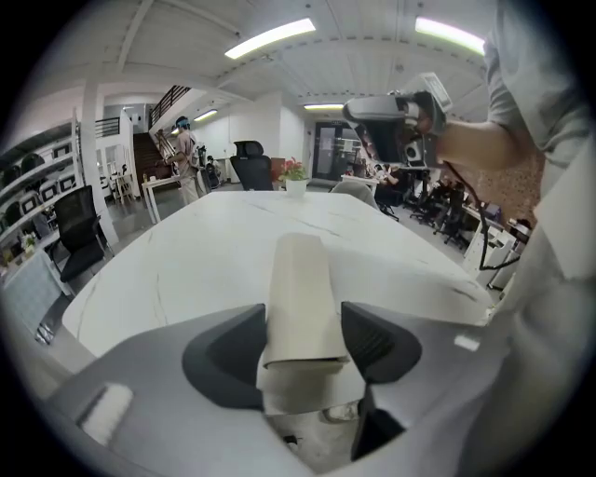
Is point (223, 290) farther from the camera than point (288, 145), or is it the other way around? Point (288, 145)
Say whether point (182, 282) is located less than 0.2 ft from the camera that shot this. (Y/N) N
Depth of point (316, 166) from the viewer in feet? Around 17.4 ft
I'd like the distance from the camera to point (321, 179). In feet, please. Around 18.0 ft
